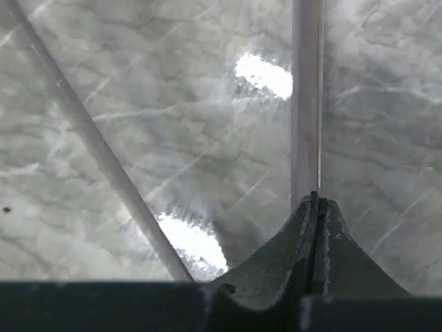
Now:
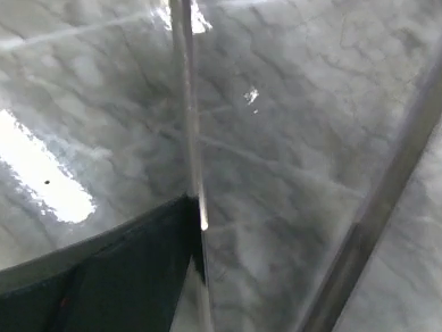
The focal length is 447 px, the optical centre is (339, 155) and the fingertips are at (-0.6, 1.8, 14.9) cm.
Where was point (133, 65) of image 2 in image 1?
[17, 85]
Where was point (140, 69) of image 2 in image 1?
[24, 86]
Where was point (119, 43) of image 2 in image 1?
out of view
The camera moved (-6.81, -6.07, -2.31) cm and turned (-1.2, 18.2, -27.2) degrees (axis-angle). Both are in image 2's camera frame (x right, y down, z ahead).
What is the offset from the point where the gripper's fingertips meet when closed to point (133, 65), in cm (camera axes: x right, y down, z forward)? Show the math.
Match in image 1: (17, 85)
Lens distortion: small
Corrected for the turn = (17, 85) rotated by (1.2, -18.2, 27.2) degrees = (-164, -180)
Parallax in x = -164 - 133 = -297 px
Pixels from centre = -164 - 339 = -503 px
Depth = (focal length * move right - pixels from centre * move ahead) / parallax = (447 * (-6.81) - (-503) * (-2.31)) / (-297) = (-3044.07 - 1161.93) / (-297) = -4206 / (-297) = 14.2 cm
Right of the camera = (x - centre x) * depth / focal length = (133 - 339) * 14.2 / 447 = -6.5 cm
Down from the camera = (y - centre y) * depth / focal length = (65 - 155) * 14.2 / 447 = -2.9 cm
From the fingertips = (right, down, depth) - fingertips = (-6.5, -2.9, 14.2) - (-0.6, 1.8, 14.9) = (-5.9, -4.7, -0.7) cm
Between the fingers? no
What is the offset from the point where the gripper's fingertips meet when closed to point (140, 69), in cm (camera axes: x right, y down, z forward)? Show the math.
Match in image 1: (24, 86)
Lens distortion: small
Corrected for the turn = (24, 86) rotated by (1.2, -18.2, 27.2) degrees = (-153, -173)
Parallax in x = -153 - 140 = -293 px
Pixels from centre = -153 - 339 = -492 px
Depth = (focal length * move right - pixels from centre * move ahead) / parallax = (447 * (-6.81) - (-492) * (-2.31)) / (-293) = (-3044.07 - 1136.52) / (-293) = -4180.59 / (-293) = 14.3 cm
Right of the camera = (x - centre x) * depth / focal length = (140 - 339) * 14.3 / 447 = -6.4 cm
Down from the camera = (y - centre y) * depth / focal length = (69 - 155) * 14.3 / 447 = -2.8 cm
From the fingertips = (right, down, depth) - fingertips = (-6.4, -2.8, 14.3) - (-0.6, 1.8, 14.9) = (-5.8, -4.6, -0.6) cm
Between the fingers? no
